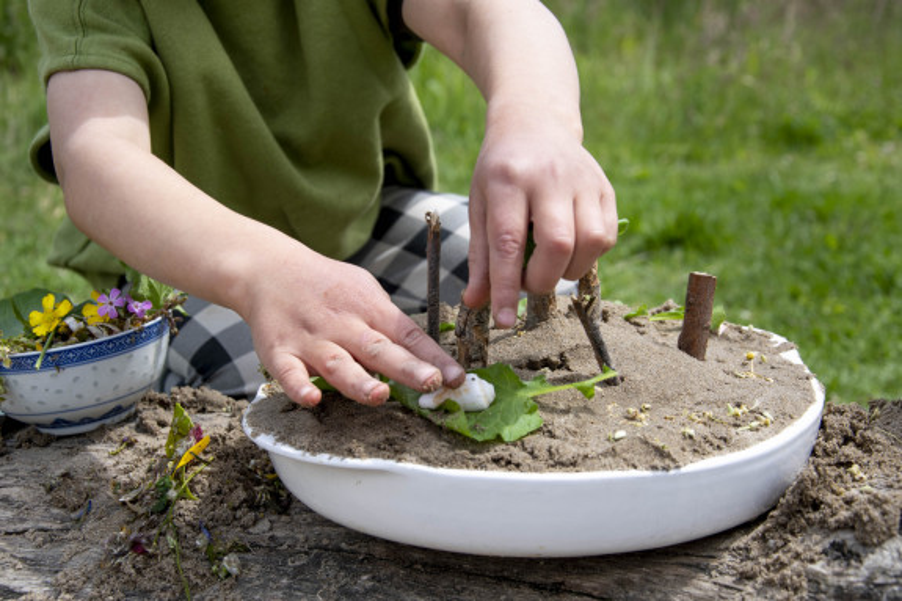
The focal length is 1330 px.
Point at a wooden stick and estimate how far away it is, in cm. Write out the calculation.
Location: (433, 275)
Opposite edges: (433, 212), (433, 339)
Apparent size = 339 − 212 = 127 px
Real size ≈ 7.8 cm
Depth = focal length × real size ÷ apparent size = 1330 × 7.8 ÷ 127 = 81.7 cm
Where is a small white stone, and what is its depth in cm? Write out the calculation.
Location: (461, 394)
Opposite edges: (419, 400), (493, 391)
Apparent size = √((493 − 419)² + (400 − 391)²) = 75 px
Real size ≈ 4.3 cm
Depth = focal length × real size ÷ apparent size = 1330 × 4.3 ÷ 75 = 76.3 cm
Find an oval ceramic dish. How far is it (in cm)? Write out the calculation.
Location: (545, 498)
Opposite edges: (305, 502), (789, 484)
Apparent size = √((789 − 305)² + (502 − 484)²) = 484 px
Real size ≈ 26.7 cm
Depth = focal length × real size ÷ apparent size = 1330 × 26.7 ÷ 484 = 73.4 cm
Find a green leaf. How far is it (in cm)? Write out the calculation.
Location: (501, 410)
Opposite edges: (403, 405), (615, 374)
Apparent size = √((615 − 403)² + (405 − 374)²) = 214 px
Real size ≈ 12.3 cm
Depth = focal length × real size ÷ apparent size = 1330 × 12.3 ÷ 214 = 76.4 cm
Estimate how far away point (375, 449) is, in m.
0.751
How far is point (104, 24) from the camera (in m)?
1.035
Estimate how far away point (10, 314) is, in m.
1.023
